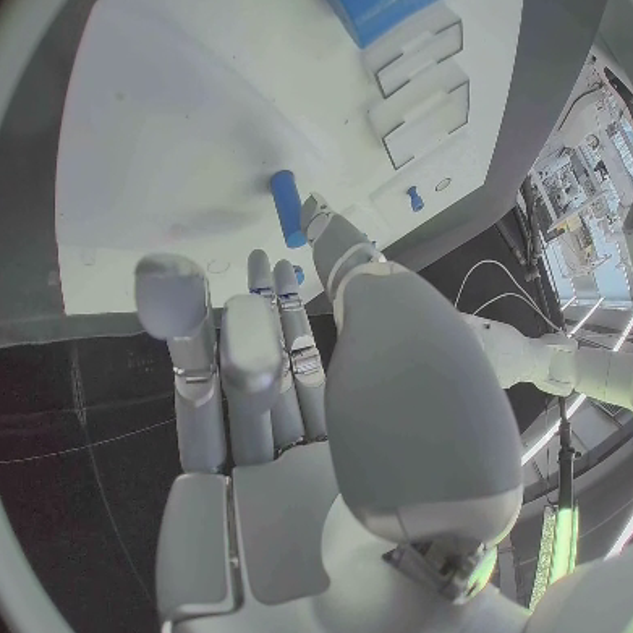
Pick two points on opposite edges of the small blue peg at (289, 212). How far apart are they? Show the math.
Actual size: about 4.3 cm
Edge pixels: (279, 172), (299, 246)
Size in pixels = sqrt((299 - 279)^2 + (246 - 172)^2) = 77 px
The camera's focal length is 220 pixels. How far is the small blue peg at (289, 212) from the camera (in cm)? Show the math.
Depth = focal length * actual size / size in pixels = 220 * 4.3 / 77 = 12.3 cm
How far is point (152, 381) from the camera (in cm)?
50.4
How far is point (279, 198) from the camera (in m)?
0.12
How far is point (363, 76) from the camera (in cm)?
9.7
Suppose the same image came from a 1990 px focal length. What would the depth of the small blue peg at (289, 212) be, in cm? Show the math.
Depth = focal length * actual size / size in pixels = 1990 * 4.3 / 77 = 111.1 cm
